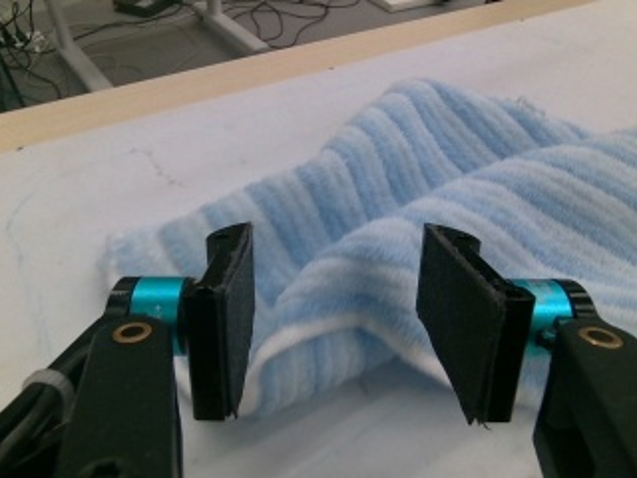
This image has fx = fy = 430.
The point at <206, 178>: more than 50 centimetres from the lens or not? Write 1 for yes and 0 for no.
0
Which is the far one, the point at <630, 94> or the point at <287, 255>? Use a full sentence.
From the camera's viewpoint, the farther of the point at <630, 94> and the point at <287, 255> is the point at <630, 94>.
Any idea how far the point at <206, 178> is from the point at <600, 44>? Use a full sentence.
As the crow flies, the point at <206, 178> to the point at <600, 44> is 34.8 centimetres.
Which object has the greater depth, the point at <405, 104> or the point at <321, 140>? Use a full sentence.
Of the point at <405, 104> and the point at <321, 140>, the more distant from the viewpoint is the point at <321, 140>.
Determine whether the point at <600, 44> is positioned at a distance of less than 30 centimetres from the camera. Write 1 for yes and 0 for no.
0
